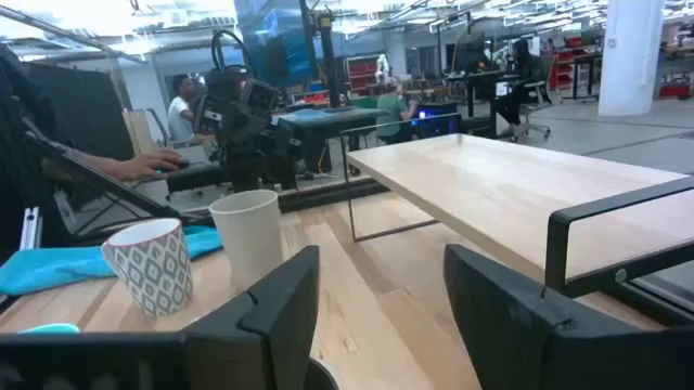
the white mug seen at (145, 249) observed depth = 16.1 inches.
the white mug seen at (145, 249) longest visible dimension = 4.9 inches.
